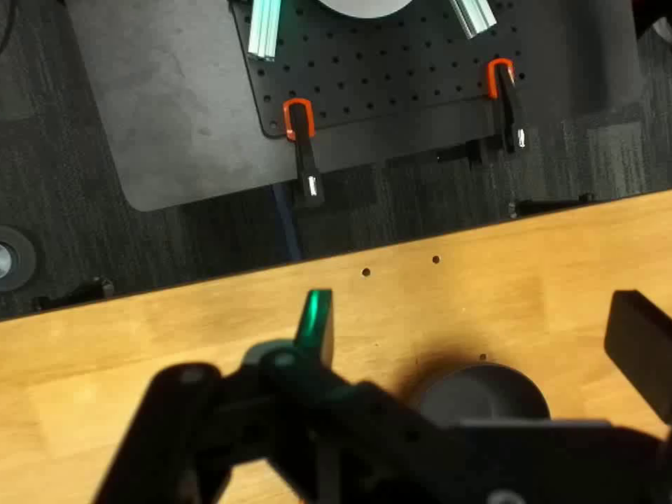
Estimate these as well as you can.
The camera is separated from the bowl at x=460, y=399 by 0.59 m.
The camera sees the spot at pixel x=164, y=166 at a depth of 0.60 m.
The real-world distance between the bowl at x=460, y=399 and the spot at pixel x=108, y=311 is approximately 0.39 m.
From where the picture was taken, the spot at pixel x=277, y=194 is about 1.33 m away.
In this photo, of the spot at pixel x=544, y=230 and the spot at pixel x=386, y=456, the more distant one is the spot at pixel x=544, y=230.
